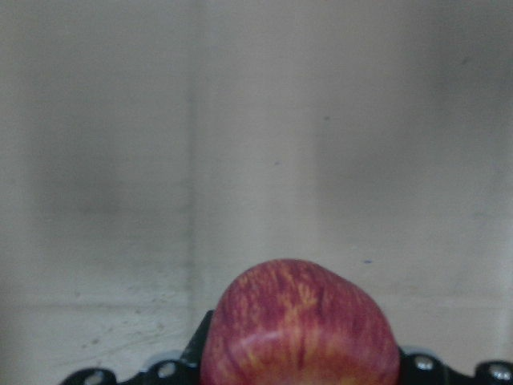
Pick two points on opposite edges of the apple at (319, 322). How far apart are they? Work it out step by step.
Actual size ≈ 5.5 cm
Edges: (211, 322), (387, 322)
Size in the image = 387 - 211 = 176 px
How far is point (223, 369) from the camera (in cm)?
10.6
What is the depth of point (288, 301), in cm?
10.8
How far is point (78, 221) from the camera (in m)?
0.28
